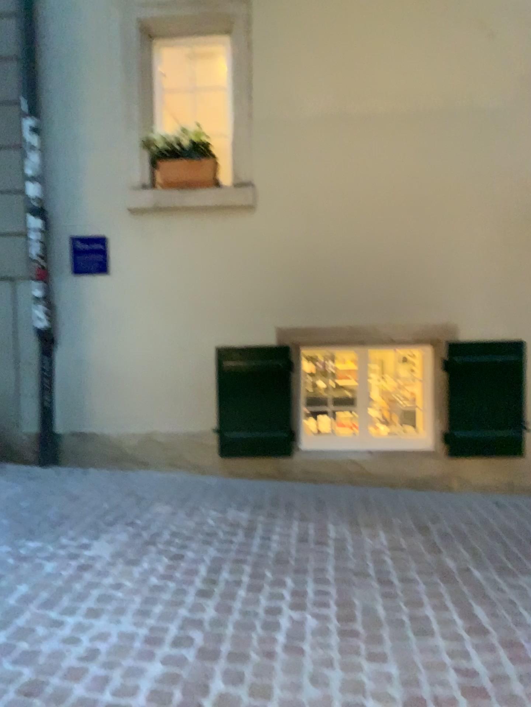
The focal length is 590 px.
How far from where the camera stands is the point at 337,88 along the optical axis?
164 inches

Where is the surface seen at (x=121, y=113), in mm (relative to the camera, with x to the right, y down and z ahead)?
(-1039, -1696, 4297)

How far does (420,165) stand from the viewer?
13.7 ft

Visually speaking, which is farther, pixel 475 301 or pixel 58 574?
pixel 475 301

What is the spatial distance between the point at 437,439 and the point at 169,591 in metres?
2.40

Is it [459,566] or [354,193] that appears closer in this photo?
[459,566]

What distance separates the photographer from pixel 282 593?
2.64 m

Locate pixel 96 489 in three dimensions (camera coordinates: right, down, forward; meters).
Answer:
(-1.10, 0.94, 3.87)

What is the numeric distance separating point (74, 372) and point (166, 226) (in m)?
1.29

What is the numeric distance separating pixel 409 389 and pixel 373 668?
2523 mm

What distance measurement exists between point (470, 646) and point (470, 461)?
2.13m

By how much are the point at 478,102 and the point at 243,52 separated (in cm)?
168

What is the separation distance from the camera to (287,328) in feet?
14.2

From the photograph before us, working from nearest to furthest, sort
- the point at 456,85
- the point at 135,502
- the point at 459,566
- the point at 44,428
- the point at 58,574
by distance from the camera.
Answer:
the point at 58,574 < the point at 459,566 < the point at 135,502 < the point at 456,85 < the point at 44,428

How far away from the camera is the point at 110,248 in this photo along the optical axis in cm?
435

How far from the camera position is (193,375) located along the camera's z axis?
4398mm

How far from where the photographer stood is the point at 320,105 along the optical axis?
4.18 meters

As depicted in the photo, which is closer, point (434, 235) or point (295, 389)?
point (434, 235)

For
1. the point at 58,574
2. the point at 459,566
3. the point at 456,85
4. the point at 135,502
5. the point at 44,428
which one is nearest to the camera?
the point at 58,574

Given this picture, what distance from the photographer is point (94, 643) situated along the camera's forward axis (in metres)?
2.21

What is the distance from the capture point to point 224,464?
4312mm

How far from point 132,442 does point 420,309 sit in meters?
2.34

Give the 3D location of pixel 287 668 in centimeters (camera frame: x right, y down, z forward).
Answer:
(8, 117, 214)
